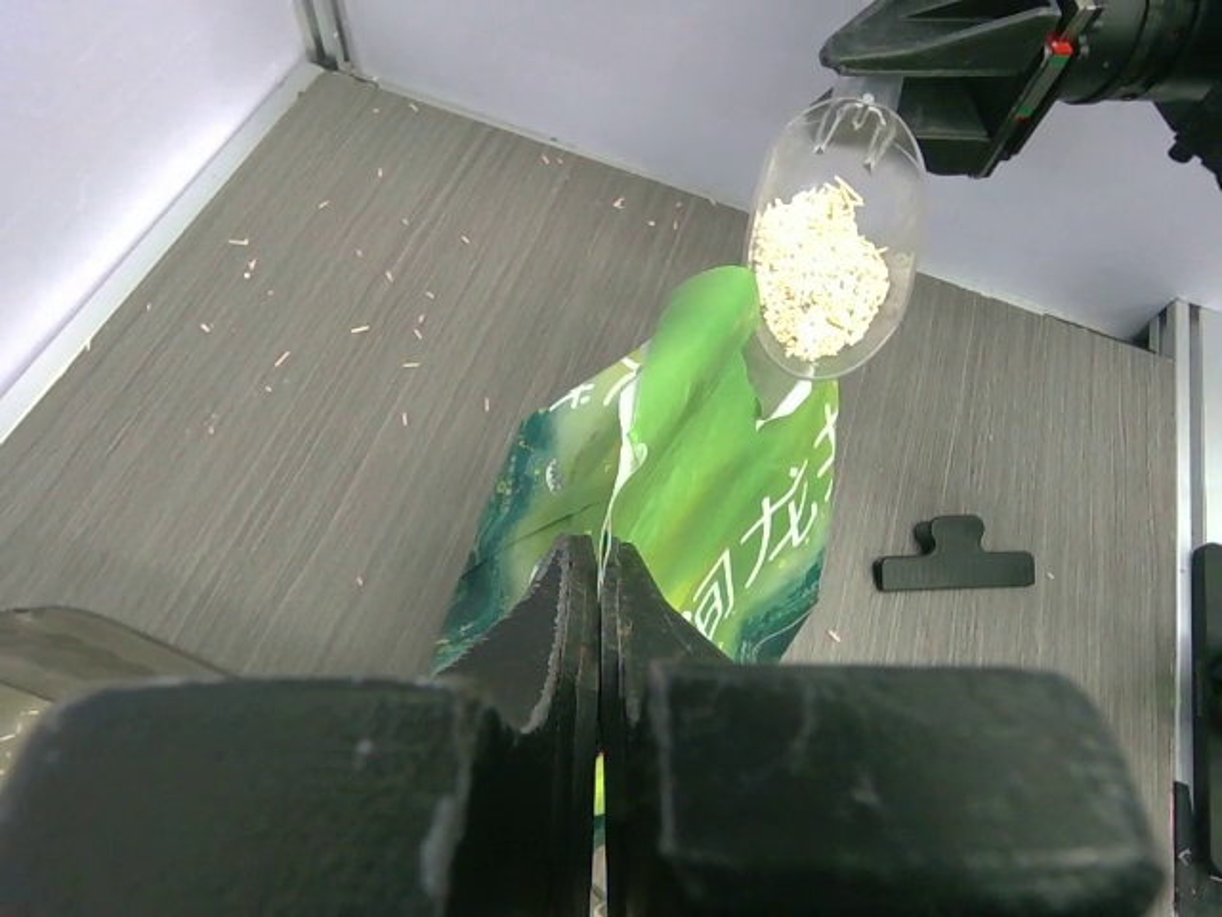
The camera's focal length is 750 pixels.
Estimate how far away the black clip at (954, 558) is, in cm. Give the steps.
True span ~ 4.3 cm
Opposite edges: (953, 516), (955, 587)
Span in pixels = sqrt((955 - 953)**2 + (587 - 516)**2) = 71 px
Depth = focal length * true span / span in pixels = 750 * 4.3 / 71 = 45.4 cm
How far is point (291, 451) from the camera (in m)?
0.455
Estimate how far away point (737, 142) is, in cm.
58.0
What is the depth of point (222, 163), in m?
0.555
